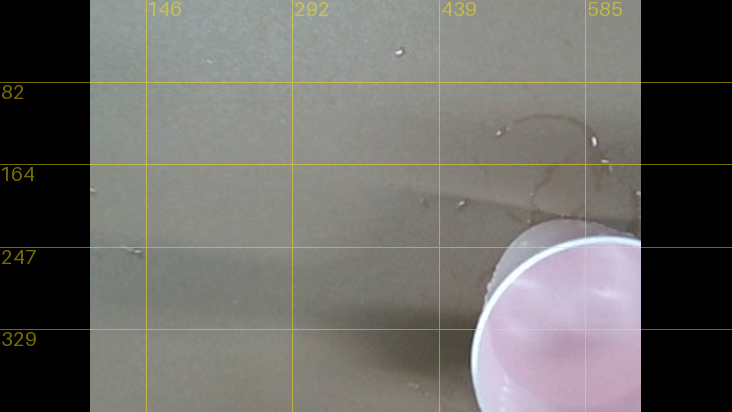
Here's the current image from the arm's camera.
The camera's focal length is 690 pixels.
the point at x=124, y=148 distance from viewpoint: 29 centimetres.
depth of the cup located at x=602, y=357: 27 centimetres.
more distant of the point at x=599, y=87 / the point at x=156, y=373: The point at x=156, y=373.
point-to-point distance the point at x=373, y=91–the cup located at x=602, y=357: 14 centimetres.
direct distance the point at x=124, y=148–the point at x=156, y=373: 10 centimetres.
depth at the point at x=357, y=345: 29 centimetres.
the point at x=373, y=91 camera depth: 27 centimetres.
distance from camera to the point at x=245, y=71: 28 centimetres.
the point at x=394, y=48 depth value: 27 centimetres.
